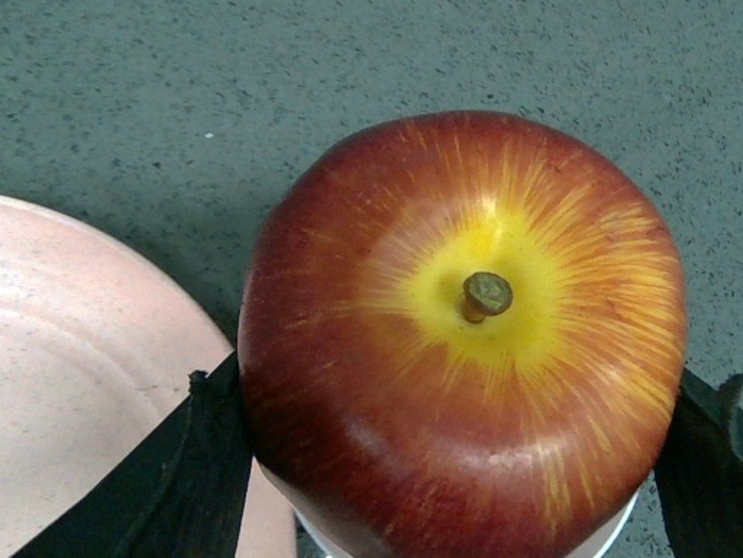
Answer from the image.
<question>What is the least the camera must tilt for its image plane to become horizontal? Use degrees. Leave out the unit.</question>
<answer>20</answer>
